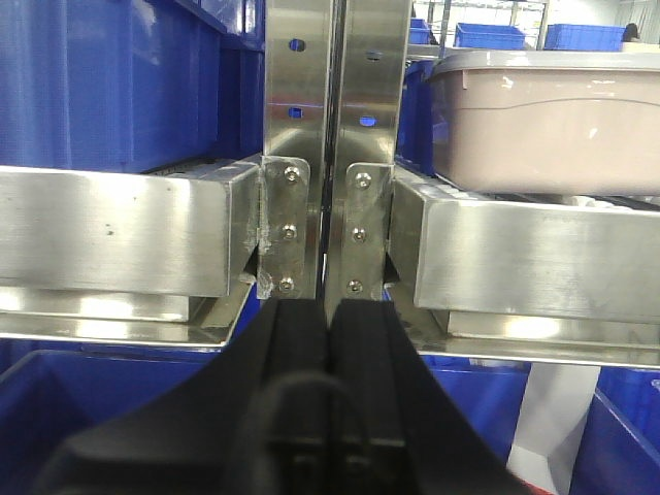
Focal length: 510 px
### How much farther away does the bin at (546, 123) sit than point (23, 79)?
8.6in

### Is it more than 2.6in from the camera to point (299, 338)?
yes

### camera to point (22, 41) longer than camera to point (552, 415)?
no

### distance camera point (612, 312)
11.8in

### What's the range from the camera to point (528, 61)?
19.7in

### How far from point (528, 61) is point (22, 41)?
17.1in

